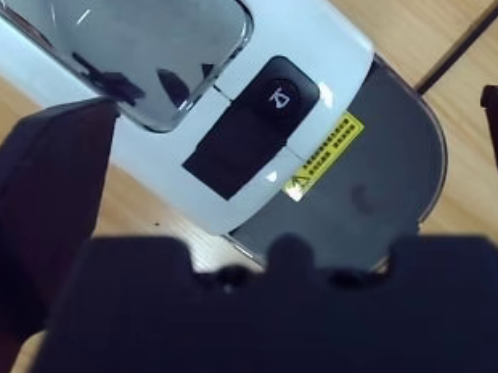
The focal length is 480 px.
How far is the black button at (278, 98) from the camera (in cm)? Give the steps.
Actual span: about 1.4 cm
Edge pixels: (256, 98), (299, 98)
Apparent span = 299 - 256 = 43 px
Depth = focal length * actual span / apparent span = 480 * 1.4 / 43 = 15.6 cm
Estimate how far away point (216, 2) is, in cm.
14.7
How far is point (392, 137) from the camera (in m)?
0.210
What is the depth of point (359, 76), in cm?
16.2
